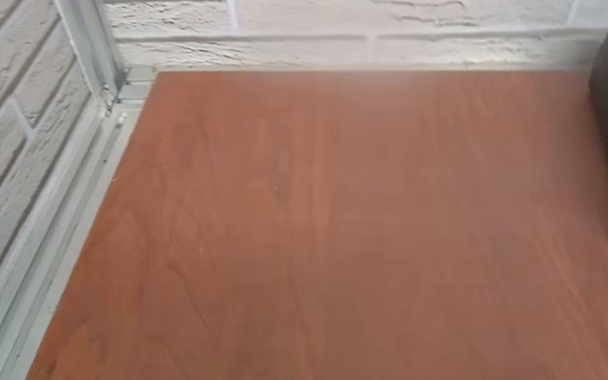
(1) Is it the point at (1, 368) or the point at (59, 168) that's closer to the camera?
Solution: the point at (1, 368)
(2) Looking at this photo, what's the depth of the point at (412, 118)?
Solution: 18 inches
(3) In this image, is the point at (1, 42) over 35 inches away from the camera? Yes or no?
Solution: no
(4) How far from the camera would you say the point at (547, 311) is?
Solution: 13 inches
